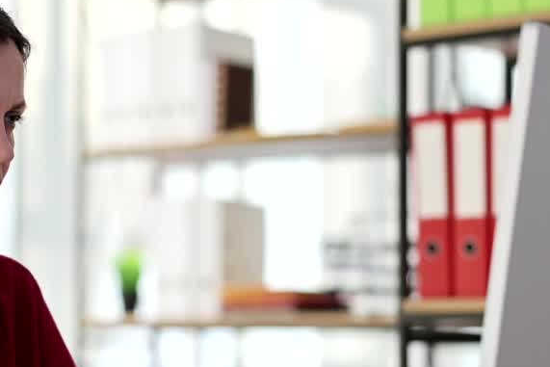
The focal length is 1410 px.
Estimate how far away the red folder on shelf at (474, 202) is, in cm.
293.0
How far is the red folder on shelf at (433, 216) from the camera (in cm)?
298.8
